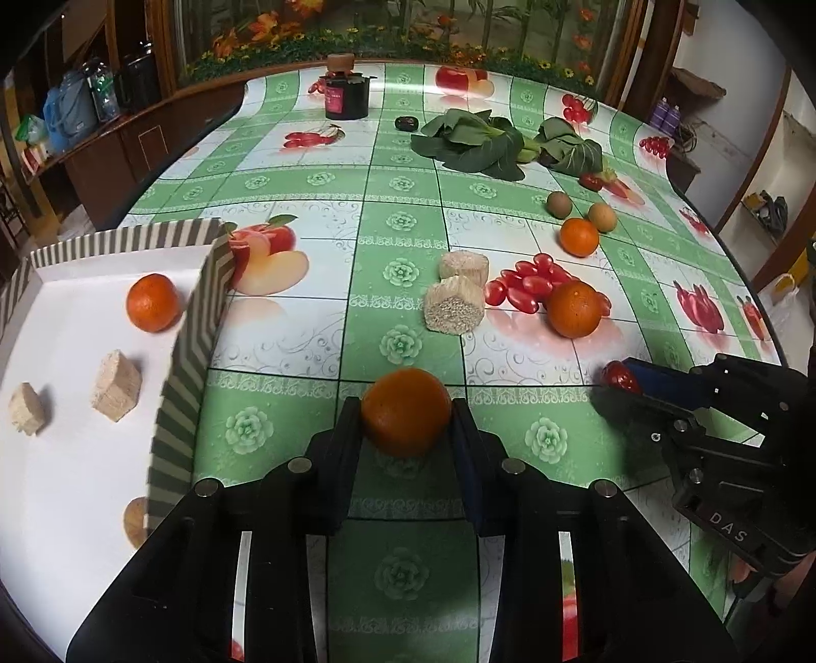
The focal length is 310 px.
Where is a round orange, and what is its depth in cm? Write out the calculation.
Pixel: (406, 411)
Opposite edges: (374, 442), (440, 381)
Apparent span = √((440 − 374)² + (442 − 381)²) = 90 px
Actual span ≈ 3.3 cm
Depth = focal length × actual span / apparent span = 310 × 3.3 / 90 = 11.4 cm
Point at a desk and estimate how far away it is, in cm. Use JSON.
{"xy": [285, 327], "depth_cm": 15.2}
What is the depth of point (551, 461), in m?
0.124
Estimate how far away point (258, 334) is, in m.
0.148
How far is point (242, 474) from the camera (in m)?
0.110
